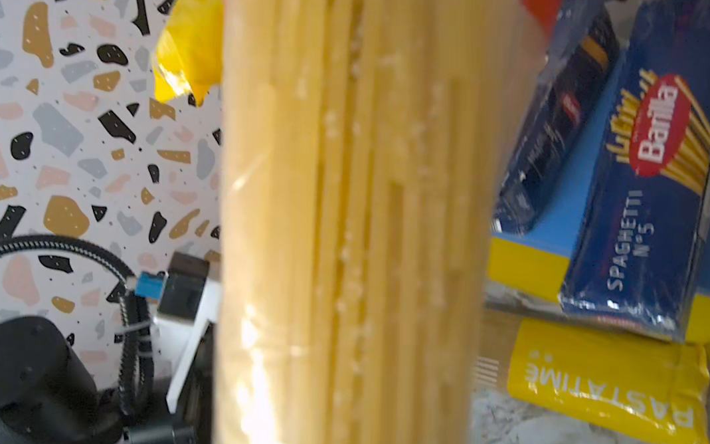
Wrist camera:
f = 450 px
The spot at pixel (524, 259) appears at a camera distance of 20.9 in.
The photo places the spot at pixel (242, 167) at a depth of 2.2 in.
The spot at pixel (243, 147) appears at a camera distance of 2.2 in.
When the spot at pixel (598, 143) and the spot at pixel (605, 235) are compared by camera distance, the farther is the spot at pixel (598, 143).
